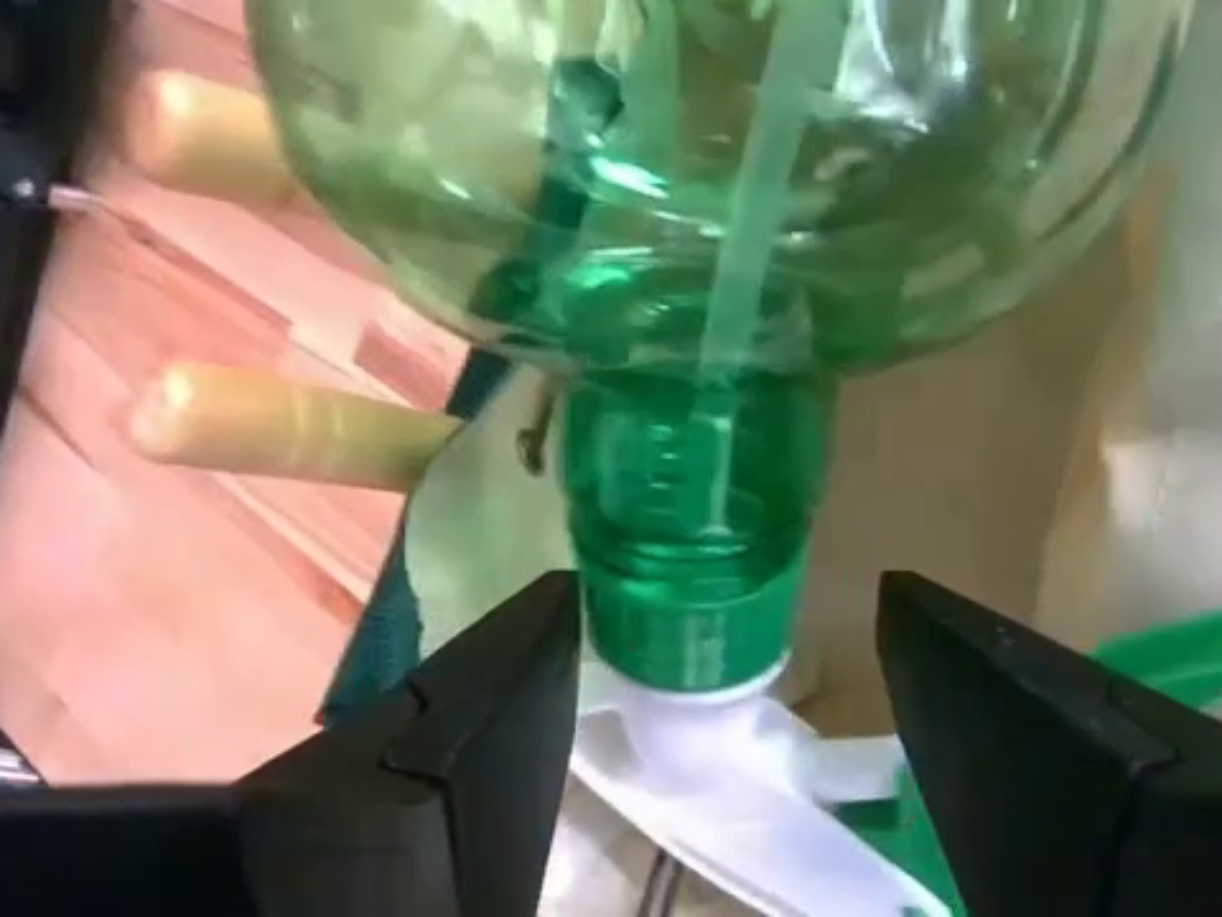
The breadth of the light wooden handle near (x=222, y=419) is about 16 mm.
